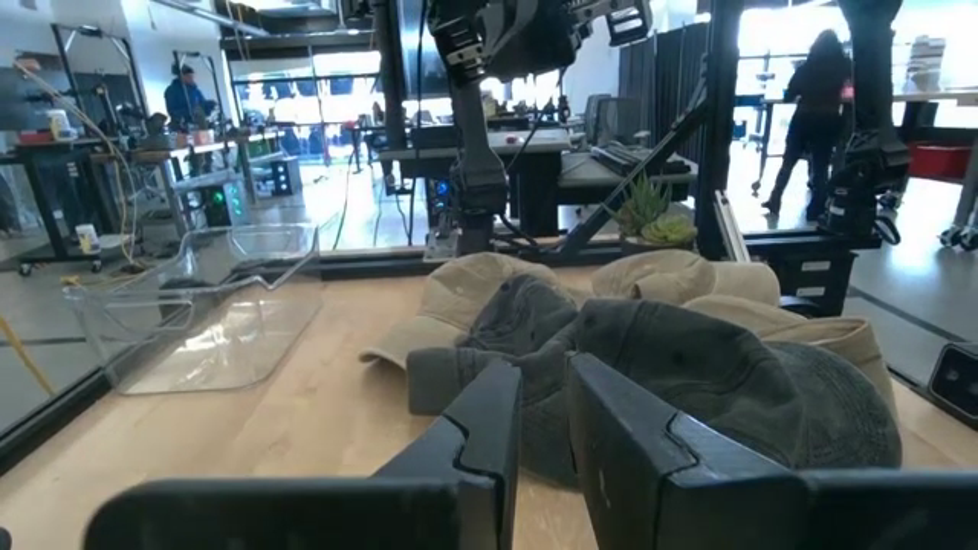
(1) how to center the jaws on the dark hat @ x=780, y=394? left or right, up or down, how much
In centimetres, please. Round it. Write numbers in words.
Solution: Right by sixteen centimetres, down by eleven centimetres.
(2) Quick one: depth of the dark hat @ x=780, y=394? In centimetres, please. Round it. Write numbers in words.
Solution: Twenty-nine centimetres.
